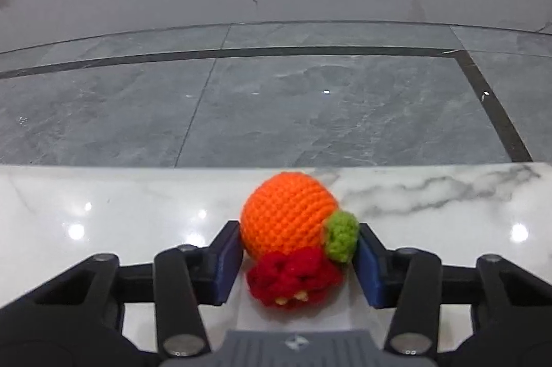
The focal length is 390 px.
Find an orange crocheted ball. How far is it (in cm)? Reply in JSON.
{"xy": [286, 212], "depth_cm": 12.8}
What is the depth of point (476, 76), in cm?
104.7
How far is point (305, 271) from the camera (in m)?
0.118
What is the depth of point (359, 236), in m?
0.124
